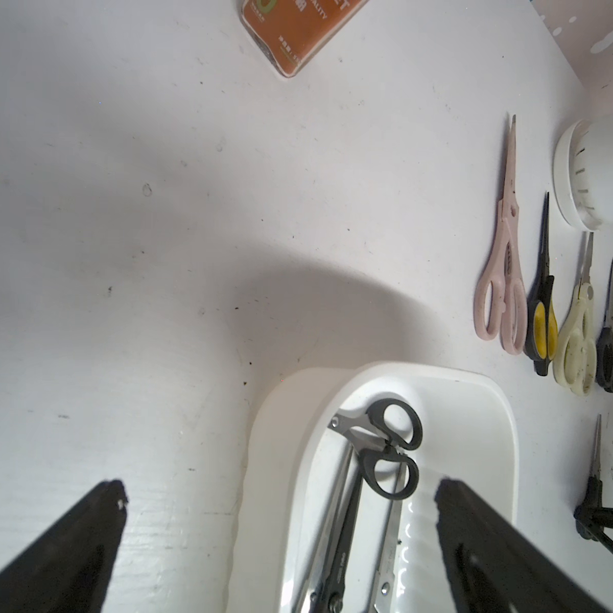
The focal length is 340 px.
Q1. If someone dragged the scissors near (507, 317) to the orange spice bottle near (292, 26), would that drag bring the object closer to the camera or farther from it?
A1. Closer

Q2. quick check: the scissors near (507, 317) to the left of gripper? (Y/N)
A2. N

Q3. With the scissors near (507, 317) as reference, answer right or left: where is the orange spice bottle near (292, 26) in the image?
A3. Left

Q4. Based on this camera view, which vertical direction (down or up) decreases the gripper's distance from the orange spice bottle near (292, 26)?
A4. Up

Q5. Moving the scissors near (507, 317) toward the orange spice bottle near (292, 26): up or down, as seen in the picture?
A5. Up

